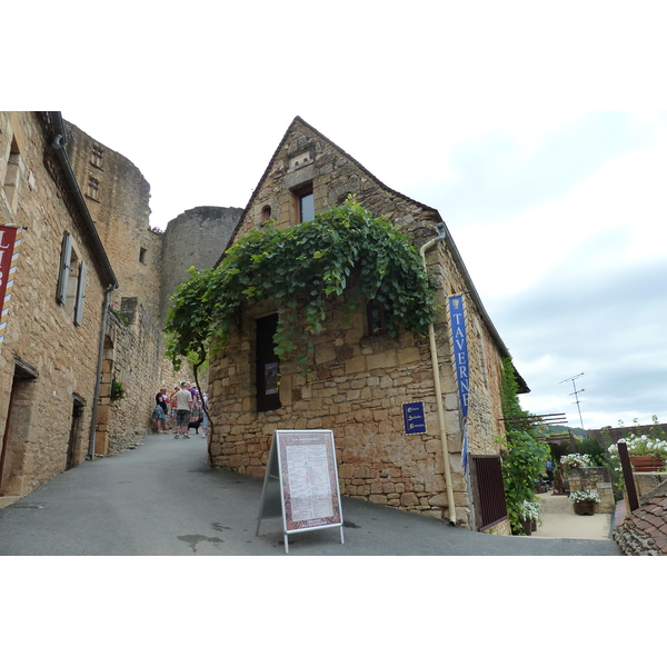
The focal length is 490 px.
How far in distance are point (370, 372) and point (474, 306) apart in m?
3.75

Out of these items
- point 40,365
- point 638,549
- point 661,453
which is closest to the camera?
point 638,549

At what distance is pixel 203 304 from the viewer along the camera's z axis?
27.3 ft

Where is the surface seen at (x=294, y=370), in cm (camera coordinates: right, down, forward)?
(-66, 63, 827)

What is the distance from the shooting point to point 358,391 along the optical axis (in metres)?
7.47

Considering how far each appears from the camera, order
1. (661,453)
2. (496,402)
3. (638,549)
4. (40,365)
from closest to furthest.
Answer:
(638,549) → (40,365) → (661,453) → (496,402)

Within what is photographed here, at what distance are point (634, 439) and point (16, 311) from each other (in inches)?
439

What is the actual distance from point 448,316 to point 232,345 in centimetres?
418

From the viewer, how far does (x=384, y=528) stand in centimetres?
585

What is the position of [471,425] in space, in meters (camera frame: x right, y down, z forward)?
(2.11, 1.40, 7.48)

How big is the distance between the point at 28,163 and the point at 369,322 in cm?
498

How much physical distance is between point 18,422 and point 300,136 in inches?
269

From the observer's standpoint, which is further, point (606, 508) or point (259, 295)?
point (606, 508)

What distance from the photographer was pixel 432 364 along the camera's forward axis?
683 cm

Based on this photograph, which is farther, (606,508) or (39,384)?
(606,508)

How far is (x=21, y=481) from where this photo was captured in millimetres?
6125

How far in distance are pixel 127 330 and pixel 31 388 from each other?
6275 millimetres

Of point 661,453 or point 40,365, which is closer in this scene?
point 40,365

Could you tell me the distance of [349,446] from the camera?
735 centimetres

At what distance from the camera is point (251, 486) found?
748 cm

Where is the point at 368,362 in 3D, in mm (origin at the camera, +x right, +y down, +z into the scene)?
(532, 448, 7473)

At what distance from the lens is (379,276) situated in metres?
6.92

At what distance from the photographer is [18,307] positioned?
5.67 meters
